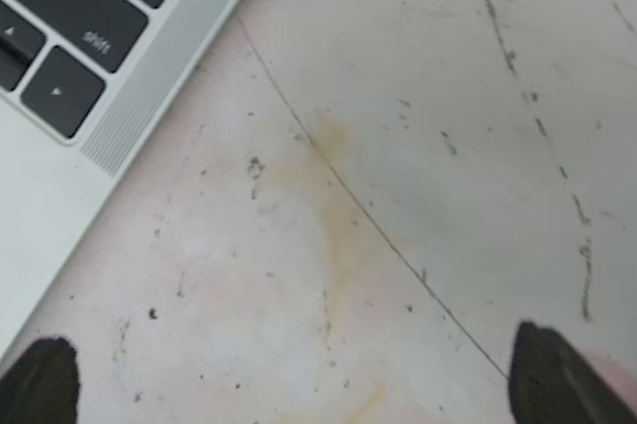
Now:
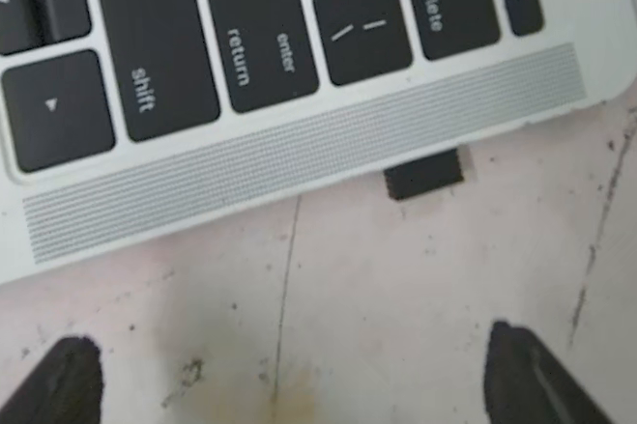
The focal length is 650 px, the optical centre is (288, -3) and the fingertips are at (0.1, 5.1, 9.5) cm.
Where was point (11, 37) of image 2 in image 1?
[9, 77]
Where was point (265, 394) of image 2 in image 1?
[306, 146]
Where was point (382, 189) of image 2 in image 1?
out of view
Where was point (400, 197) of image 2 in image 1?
out of view
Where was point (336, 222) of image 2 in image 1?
[273, 17]
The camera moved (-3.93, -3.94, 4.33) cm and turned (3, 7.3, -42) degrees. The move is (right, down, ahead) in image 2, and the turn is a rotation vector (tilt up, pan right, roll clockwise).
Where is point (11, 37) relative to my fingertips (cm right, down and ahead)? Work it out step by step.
In image 1: (9, 77)
Lens distortion: small
With the camera's turn undone = (9, 77) rotated by (-3, -7.3, 42) degrees = (-81, -137)
Disparity in y = -137 - 37 = -174 px
Pixels from centre = -137 - (-3) = -134 px
Depth = (focal length * move down - pixels from centre * move ahead) / disparity = (650 * (-3.94) - (-134) * 4.33) / (-174) = (-2561 - (-580.22)) / (-174) = -1980.78 / (-174) = 11.4 cm
Right of the camera = (x - centre x) * depth / focal length = (11 - 288) * 11.4 / 650 = -4.9 cm
Down from the camera = (y - centre y) * depth / focal length = (37 - (-3)) * 11.4 / 650 = 0.7 cm
From the fingertips = (right, down, depth) - fingertips = (-4.9, 0.7, 11.4) - (0.1, 5.1, 9.5) = (-5.0, -4.4, 1.9) cm
Is that point where the fingertips would close? no
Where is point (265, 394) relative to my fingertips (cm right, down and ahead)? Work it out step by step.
In image 1: (306, 146)
Lens distortion: small
With the camera's turn undone = (306, 146) rotated by (-3, -7.3, 42) degrees = (110, 125)
Disparity in y = 125 - 394 = -269 px
Pixels from centre = 125 - (-3) = 128 px
Depth = (focal length * move down - pixels from centre * move ahead) / disparity = (650 * (-3.94) - 128 * 4.33) / (-269) = (-2561 - 554.24) / (-269) = -3115.24 / (-269) = 11.6 cm
Right of the camera ~ -0.4 cm
Down from the camera ~ 6.6 cm
From the fingertips = (right, down, depth) - fingertips = (-0.4, 6.6, 11.6) - (0.1, 5.1, 9.5) = (-0.5, 1.5, 2.1) cm
Is that point where the fingertips would close? no
